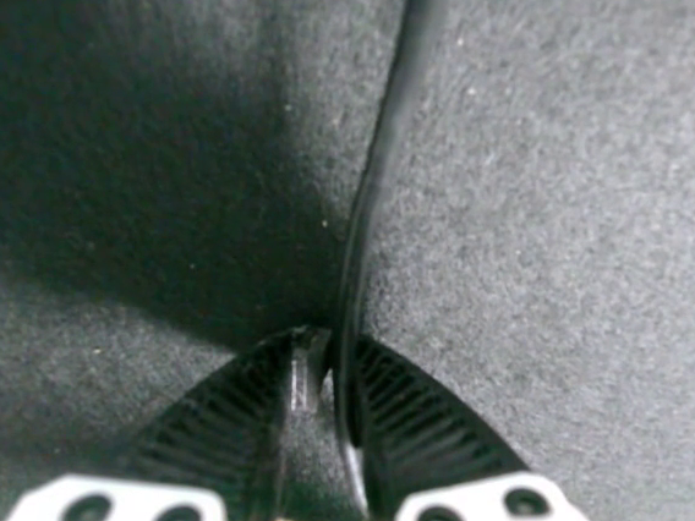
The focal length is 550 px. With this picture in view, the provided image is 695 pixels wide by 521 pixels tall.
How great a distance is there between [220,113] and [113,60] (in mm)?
23

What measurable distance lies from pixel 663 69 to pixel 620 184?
0.03m

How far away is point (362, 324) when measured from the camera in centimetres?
14.7

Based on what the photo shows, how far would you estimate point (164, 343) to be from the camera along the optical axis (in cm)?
14.7

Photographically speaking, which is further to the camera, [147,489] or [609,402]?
[609,402]

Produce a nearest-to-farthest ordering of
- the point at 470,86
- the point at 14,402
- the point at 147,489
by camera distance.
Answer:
the point at 147,489 → the point at 470,86 → the point at 14,402

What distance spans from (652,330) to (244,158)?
0.11m

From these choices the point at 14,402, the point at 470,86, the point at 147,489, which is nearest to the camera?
the point at 147,489

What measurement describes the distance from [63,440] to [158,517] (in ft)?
0.36

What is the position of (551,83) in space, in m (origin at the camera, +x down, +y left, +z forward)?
(-0.037, -0.042, 0.115)

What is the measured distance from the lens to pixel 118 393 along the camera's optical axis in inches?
6.15

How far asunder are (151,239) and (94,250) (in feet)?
0.05

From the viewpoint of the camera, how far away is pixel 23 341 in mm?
147

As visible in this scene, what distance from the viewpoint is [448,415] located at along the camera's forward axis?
0.10 m

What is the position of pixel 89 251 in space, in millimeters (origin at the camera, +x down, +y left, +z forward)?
(-2, 62, 133)

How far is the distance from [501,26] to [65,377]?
0.460ft

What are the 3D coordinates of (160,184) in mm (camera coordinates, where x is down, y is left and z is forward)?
(-17, 42, 124)

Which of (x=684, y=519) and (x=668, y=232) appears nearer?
(x=668, y=232)

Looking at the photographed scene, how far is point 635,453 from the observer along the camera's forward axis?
0.17 meters

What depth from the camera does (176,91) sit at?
0.372 feet

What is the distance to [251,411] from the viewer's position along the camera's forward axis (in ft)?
0.33

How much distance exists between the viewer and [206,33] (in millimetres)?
108
